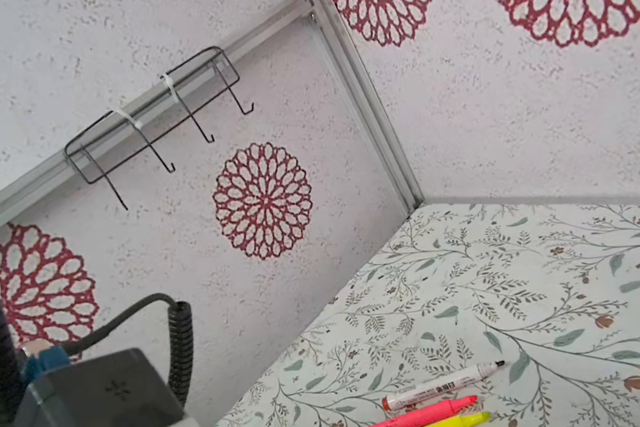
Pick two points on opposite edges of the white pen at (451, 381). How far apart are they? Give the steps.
Actual size ~ 12.9 cm
Edge pixels: (383, 405), (504, 363)
Size in pixels = sqrt((504 - 383)**2 + (405 - 363)**2) = 128 px
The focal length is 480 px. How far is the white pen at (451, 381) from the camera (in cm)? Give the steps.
Distance = focal length * actual size / size in pixels = 480 * 12.9 / 128 = 48.4 cm
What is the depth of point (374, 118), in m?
0.84
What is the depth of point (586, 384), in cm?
42.0
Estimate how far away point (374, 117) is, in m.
0.83
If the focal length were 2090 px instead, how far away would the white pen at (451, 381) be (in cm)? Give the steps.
Distance = focal length * actual size / size in pixels = 2090 * 12.9 / 128 = 210.6 cm
